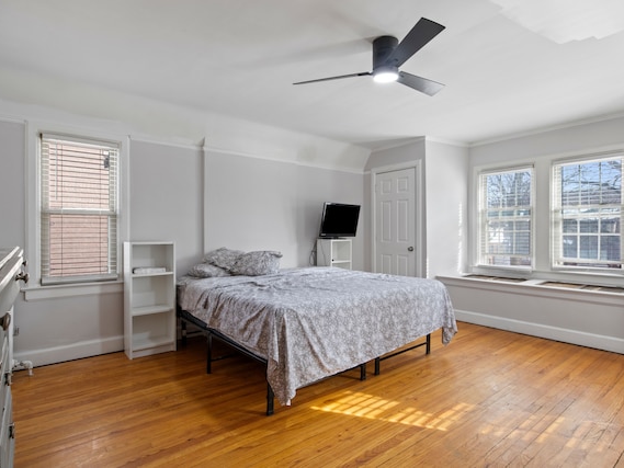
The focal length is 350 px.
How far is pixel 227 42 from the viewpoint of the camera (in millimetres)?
2519

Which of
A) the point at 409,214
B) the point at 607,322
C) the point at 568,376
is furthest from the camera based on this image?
the point at 409,214

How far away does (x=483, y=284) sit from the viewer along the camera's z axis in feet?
15.3

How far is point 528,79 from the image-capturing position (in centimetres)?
310

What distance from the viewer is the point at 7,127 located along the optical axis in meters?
3.22

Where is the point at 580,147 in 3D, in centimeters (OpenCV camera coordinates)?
(328, -106, 427)

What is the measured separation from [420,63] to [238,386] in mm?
2976

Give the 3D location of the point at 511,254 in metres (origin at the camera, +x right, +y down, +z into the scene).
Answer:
(2.83, 0.30, 4.96)

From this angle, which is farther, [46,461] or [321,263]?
[321,263]

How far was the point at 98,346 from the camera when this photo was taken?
364 centimetres

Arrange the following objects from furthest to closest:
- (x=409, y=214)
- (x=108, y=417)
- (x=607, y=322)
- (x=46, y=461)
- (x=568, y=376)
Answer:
(x=409, y=214) → (x=607, y=322) → (x=568, y=376) → (x=108, y=417) → (x=46, y=461)

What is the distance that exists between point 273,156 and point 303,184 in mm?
634

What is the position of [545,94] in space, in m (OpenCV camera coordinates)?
(2.30, -1.37, 3.45)

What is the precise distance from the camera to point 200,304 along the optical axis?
10.8 feet

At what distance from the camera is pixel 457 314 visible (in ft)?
16.2

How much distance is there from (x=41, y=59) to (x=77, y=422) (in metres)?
2.70

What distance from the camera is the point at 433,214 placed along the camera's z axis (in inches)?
196

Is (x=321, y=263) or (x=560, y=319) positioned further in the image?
(x=321, y=263)

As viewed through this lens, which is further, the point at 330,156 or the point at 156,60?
the point at 330,156

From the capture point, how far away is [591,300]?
3743 millimetres

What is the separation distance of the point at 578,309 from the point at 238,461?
386 cm

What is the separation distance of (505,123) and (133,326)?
16.3 ft

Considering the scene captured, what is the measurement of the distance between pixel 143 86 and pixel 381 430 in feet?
11.3
